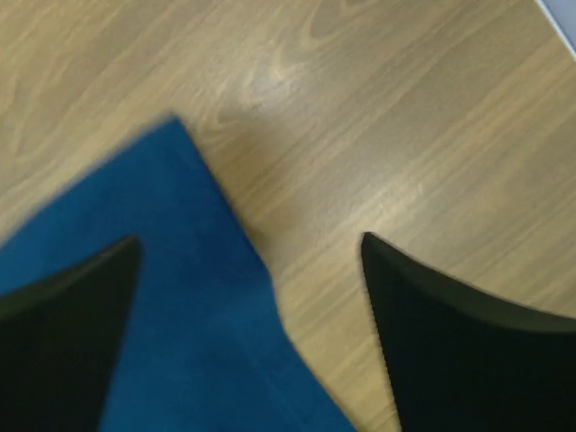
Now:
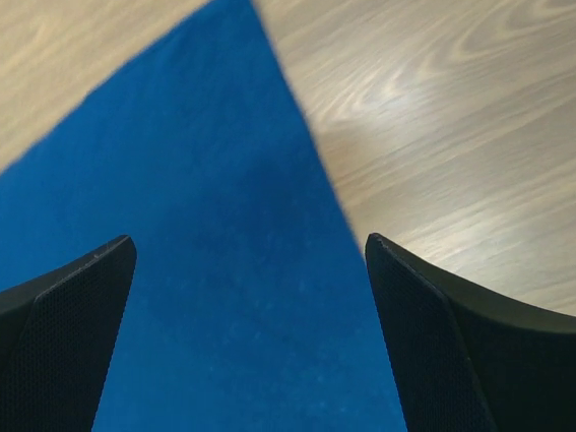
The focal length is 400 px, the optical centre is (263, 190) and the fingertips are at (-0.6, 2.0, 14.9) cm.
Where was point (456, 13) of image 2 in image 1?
out of view
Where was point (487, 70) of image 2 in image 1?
[342, 53]
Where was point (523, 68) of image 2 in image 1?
[377, 43]
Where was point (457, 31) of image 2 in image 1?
[300, 16]
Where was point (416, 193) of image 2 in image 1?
[322, 194]
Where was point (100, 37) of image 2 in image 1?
out of view
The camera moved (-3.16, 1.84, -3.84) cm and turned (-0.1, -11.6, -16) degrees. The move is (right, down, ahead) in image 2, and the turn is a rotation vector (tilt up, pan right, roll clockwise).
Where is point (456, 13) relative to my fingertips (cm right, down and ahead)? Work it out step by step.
Match in image 1: out of view, so can't triangulate
Depth by eye ≈ 24.0 cm
Right of the camera = (x - centre x) × depth / focal length = (456 - 263) × 24.0 / 400 = 11.6 cm
Down from the camera = (y - centre y) × depth / focal length = (13 - 190) × 24.0 / 400 = -10.6 cm
Offset = (right, down, depth) - fingertips = (11.6, -10.6, 24.0) - (-0.6, 2.0, 14.9) = (12.2, -12.6, 9.1) cm
Is that point where the fingertips would close? no
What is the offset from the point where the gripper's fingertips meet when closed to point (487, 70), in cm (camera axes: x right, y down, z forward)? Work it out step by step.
Match in image 1: (342, 53)
Lens distortion: small, but the shift is too small to rely on once the turn is undone
Depth by eye ≈ 24.1 cm
Right of the camera = (x - centre x) × depth / focal length = (487 - 263) × 24.1 / 400 = 13.5 cm
Down from the camera = (y - centre y) × depth / focal length = (70 - 190) × 24.1 / 400 = -7.2 cm
Offset = (right, down, depth) - fingertips = (13.5, -7.2, 24.1) - (-0.6, 2.0, 14.9) = (14.1, -9.2, 9.2) cm
Is that point where the fingertips would close? no
